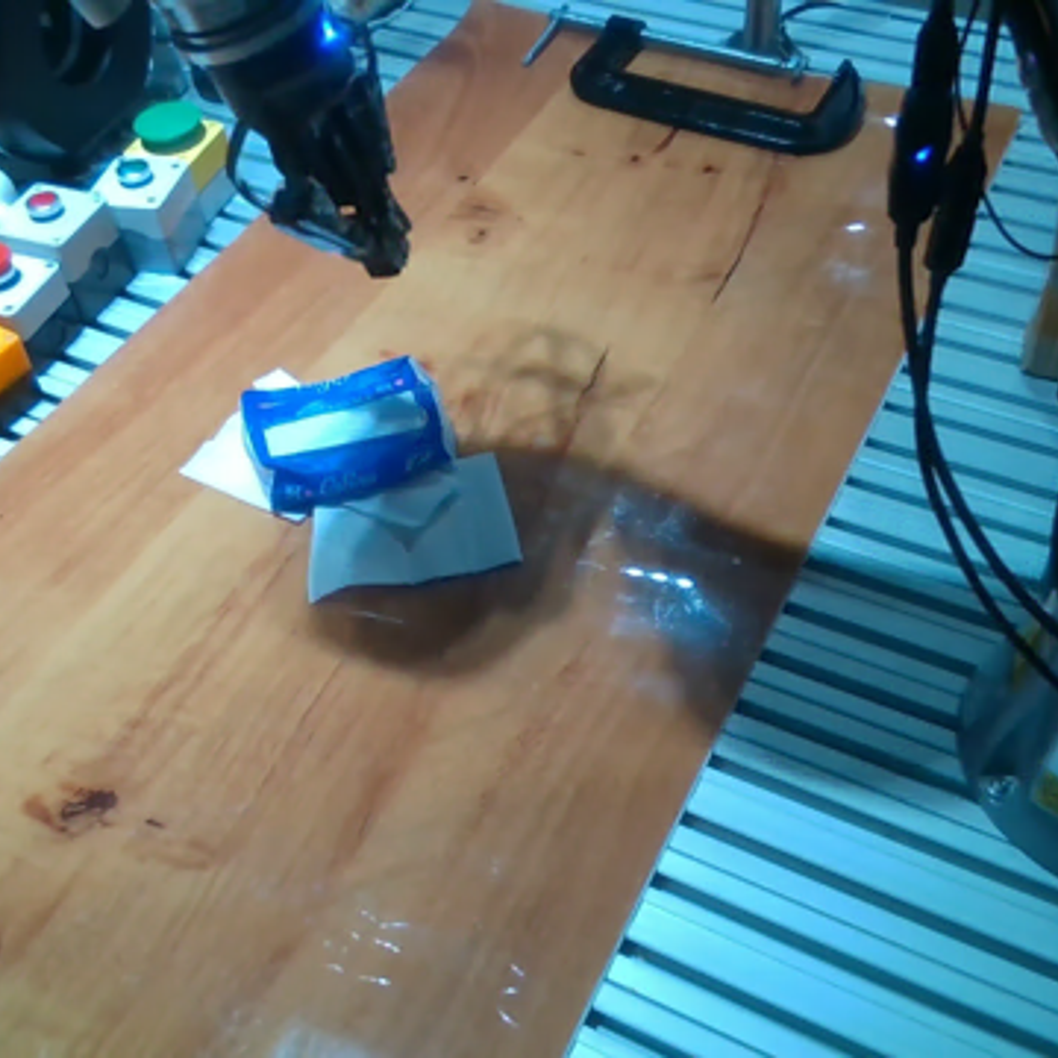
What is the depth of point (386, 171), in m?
0.830
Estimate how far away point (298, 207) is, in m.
0.750
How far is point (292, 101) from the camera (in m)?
0.727
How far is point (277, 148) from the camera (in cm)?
74.9
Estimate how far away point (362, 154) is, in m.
0.798
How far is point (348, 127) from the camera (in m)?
0.784
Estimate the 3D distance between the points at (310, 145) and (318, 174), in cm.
1.7
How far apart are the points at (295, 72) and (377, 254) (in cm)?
13.7
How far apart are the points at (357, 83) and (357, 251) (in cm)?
9.9
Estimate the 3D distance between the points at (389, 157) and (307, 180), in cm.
7.5
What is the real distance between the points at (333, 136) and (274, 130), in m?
0.037
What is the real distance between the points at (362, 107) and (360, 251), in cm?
8.5
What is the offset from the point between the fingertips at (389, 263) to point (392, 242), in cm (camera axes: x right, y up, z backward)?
0.2, 1.2, 0.5
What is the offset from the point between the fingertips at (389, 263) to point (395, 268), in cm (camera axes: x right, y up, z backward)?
0.6, -0.7, 1.5
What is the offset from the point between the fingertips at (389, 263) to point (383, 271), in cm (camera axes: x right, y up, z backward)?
-0.1, -0.9, 2.1
